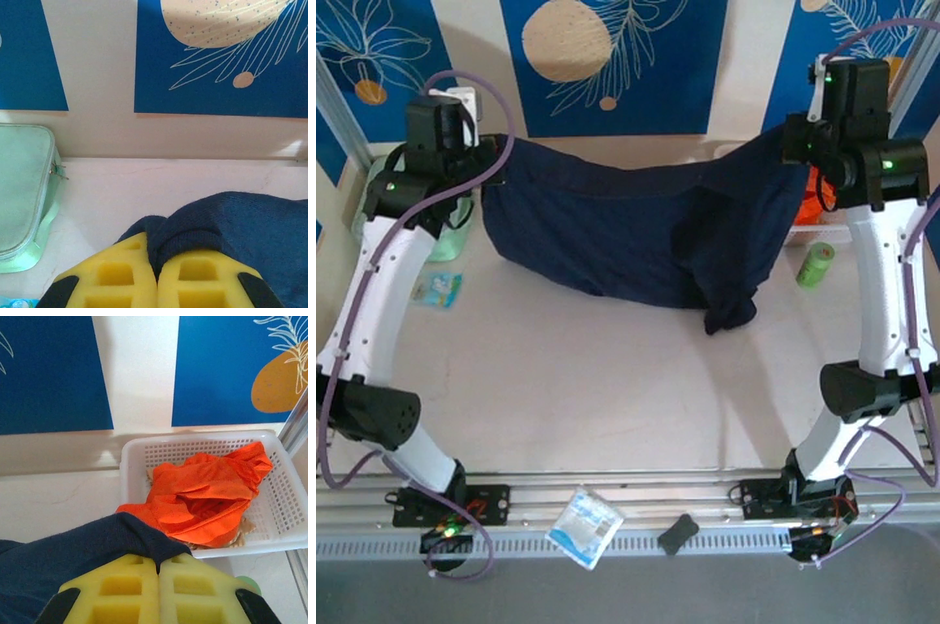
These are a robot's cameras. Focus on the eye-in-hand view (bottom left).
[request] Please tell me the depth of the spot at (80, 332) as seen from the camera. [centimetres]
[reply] ~36.6 centimetres
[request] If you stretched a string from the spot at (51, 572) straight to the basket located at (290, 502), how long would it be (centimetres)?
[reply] ~50.7 centimetres
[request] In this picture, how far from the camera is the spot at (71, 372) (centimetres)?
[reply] ~42.1 centimetres
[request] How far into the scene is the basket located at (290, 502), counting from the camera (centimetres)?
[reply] ~50.0 centimetres
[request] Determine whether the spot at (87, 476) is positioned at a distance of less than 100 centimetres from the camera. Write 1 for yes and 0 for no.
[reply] 1
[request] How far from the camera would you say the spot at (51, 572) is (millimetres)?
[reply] ~102 millimetres
